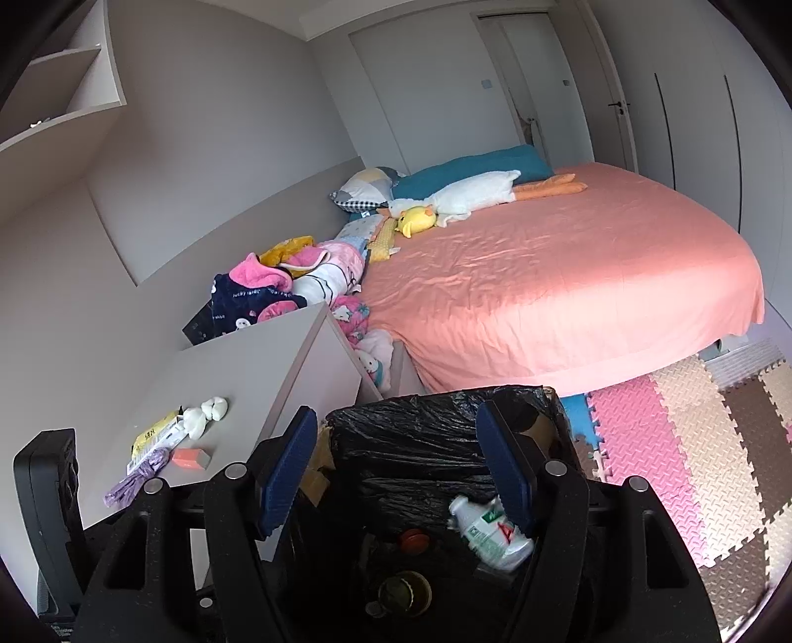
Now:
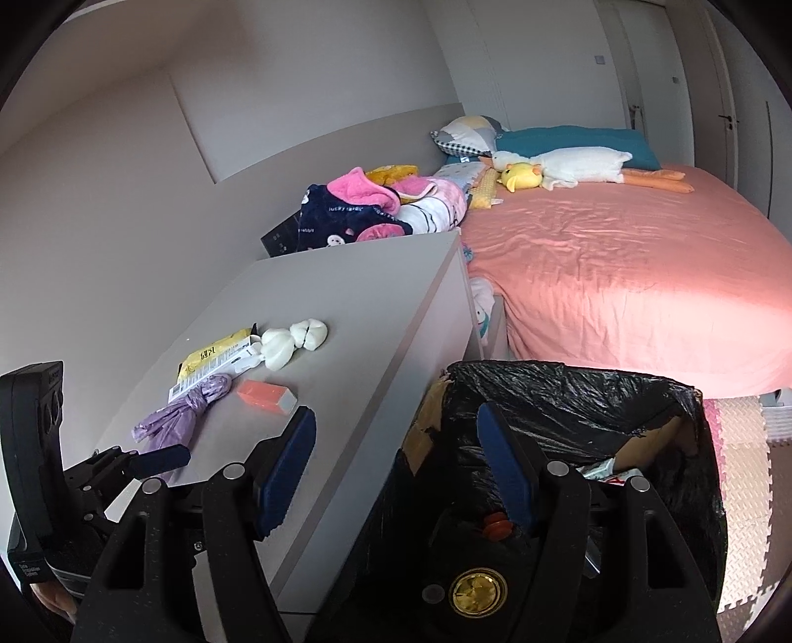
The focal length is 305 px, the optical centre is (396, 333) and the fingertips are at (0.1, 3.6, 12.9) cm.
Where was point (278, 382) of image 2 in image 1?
[199, 448]
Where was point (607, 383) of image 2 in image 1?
[456, 403]
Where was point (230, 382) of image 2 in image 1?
[168, 452]
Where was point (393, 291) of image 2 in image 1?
[272, 366]
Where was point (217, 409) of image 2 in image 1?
[161, 474]
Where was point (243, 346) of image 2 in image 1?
[173, 425]
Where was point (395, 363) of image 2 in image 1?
[270, 423]
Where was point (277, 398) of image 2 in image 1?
[196, 457]
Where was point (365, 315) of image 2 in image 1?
[252, 388]
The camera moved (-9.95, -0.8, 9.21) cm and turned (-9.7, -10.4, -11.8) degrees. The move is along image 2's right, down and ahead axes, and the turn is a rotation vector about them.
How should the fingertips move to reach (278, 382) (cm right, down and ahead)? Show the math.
In image 1: (199, 448)
Lens distortion: too large to triangulate
Depth ≈ 29.6 cm
Right of the camera ≈ -12.2 cm
Down from the camera ≈ 5.1 cm
From the fingertips = (right, down, depth) − fingertips = (-12.2, 5.1, 29.6) − (0.1, 3.6, 12.9) = (-12.3, 1.5, 16.7) cm
Between the fingers? no
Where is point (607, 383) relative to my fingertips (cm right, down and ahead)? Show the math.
In image 1: (456, 403)
Lens distortion: too large to triangulate
Depth ≈ 26.8 cm
Right of the camera ≈ 22.7 cm
Down from the camera ≈ 5.4 cm
From the fingertips = (right, down, depth) − fingertips = (22.7, 5.4, 26.8) − (0.1, 3.6, 12.9) = (22.6, 1.8, 13.9) cm
Between the fingers? no
